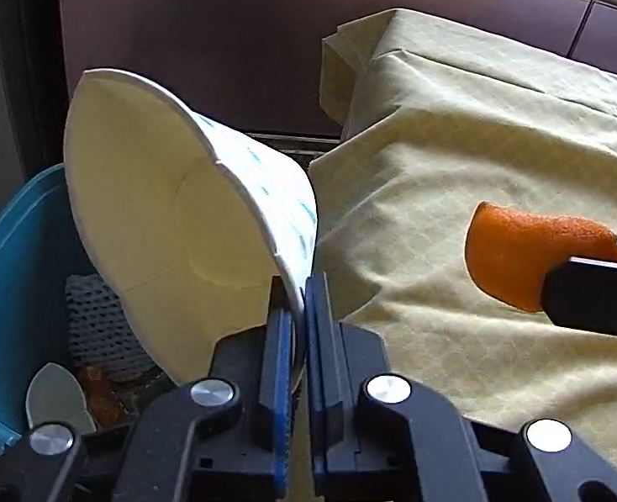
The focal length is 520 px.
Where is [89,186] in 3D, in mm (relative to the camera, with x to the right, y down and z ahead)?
(-55, -15, 123)

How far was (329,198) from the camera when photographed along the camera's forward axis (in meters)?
0.295

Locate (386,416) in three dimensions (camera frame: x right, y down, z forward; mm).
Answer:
(12, 27, 81)

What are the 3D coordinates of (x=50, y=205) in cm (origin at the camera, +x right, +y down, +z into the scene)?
(-16.8, -2.5, 31.0)

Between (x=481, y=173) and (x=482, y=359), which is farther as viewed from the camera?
(x=481, y=173)

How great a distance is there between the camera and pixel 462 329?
0.723ft

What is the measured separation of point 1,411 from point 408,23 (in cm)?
43.9

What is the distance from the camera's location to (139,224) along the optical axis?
12.5 cm

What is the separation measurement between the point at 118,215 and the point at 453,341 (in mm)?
151

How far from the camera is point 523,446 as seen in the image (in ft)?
0.238

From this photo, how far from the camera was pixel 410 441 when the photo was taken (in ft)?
0.243

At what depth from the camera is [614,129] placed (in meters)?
0.369

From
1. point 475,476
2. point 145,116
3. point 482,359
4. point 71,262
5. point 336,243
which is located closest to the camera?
point 475,476

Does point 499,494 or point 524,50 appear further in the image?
point 524,50

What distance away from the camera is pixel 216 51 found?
621 mm

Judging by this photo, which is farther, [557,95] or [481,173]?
[557,95]

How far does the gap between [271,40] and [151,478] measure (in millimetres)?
625

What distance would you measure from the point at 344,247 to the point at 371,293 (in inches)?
1.44

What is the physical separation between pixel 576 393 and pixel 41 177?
1.057ft

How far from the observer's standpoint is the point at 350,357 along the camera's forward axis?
97 millimetres

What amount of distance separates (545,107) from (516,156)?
92 mm

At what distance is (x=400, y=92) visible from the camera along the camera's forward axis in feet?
1.052

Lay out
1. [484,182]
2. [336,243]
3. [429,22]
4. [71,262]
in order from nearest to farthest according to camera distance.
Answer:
[336,243] < [484,182] < [71,262] < [429,22]
